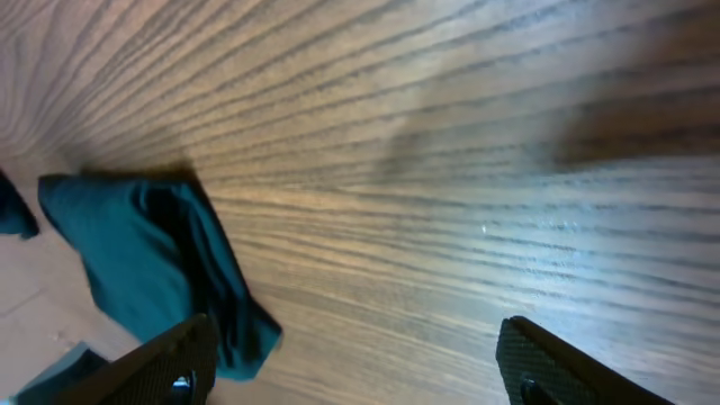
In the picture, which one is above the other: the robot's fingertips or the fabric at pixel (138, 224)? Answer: the fabric at pixel (138, 224)
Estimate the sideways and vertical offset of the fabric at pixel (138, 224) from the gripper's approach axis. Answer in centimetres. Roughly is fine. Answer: 14 left, then 4 down
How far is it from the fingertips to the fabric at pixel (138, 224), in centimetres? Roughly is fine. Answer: 19
